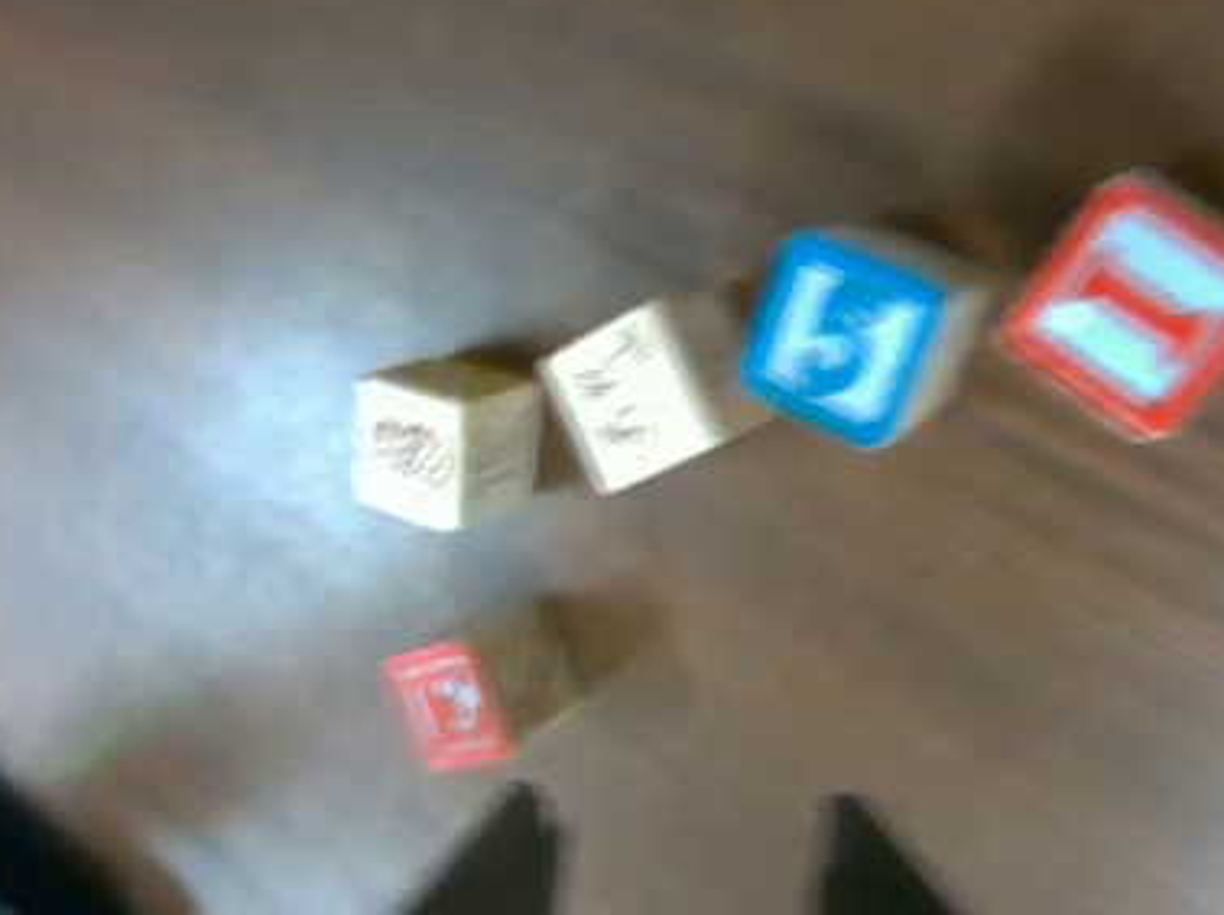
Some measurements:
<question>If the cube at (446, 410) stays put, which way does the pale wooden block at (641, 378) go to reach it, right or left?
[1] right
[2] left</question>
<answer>[2]</answer>
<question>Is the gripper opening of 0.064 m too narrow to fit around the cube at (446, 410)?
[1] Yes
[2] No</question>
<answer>[2]</answer>
